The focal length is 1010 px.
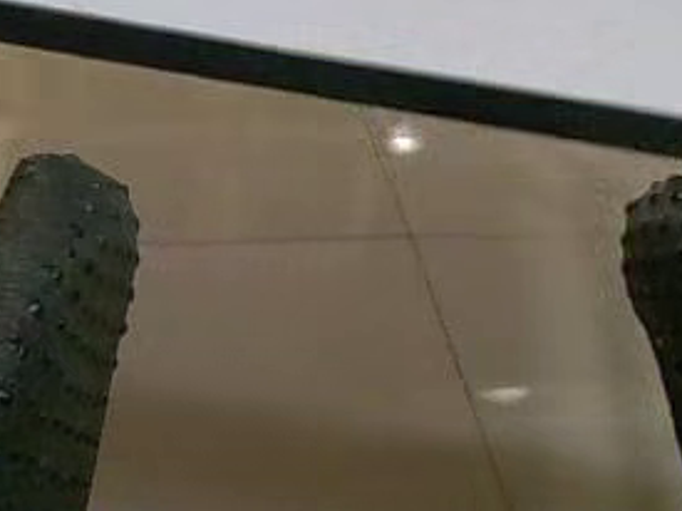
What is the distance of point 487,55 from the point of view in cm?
30.9

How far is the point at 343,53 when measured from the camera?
30.0 cm

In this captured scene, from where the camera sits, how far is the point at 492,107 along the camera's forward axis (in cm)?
30.4

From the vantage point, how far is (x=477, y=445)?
1.07m

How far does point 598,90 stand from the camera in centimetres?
30.3

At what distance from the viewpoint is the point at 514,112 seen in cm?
30.4
